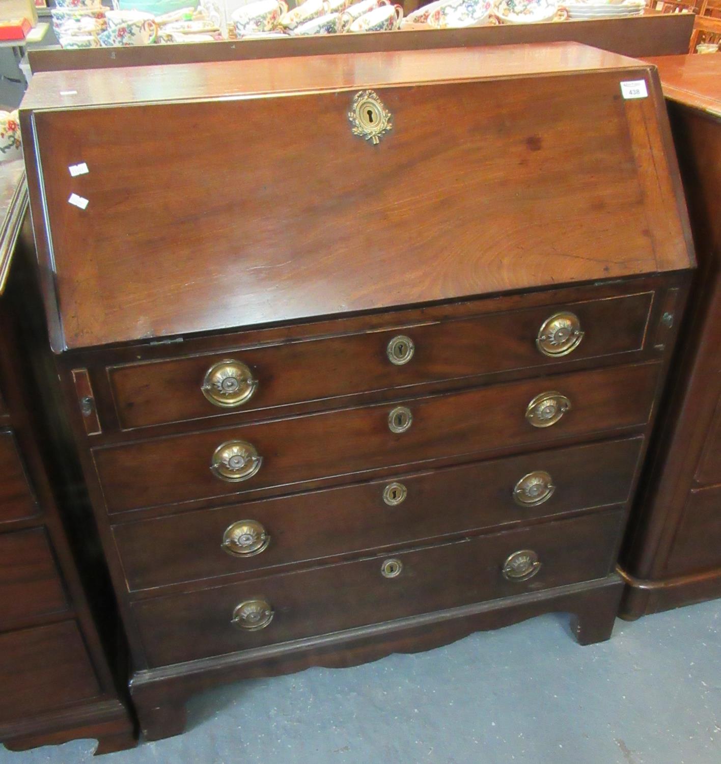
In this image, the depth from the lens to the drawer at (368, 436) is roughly 5.2 feet.
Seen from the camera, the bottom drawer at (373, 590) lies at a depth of 5.8 feet.
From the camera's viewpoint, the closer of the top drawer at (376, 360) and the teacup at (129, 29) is the top drawer.
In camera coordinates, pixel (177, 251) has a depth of 4.7 feet.
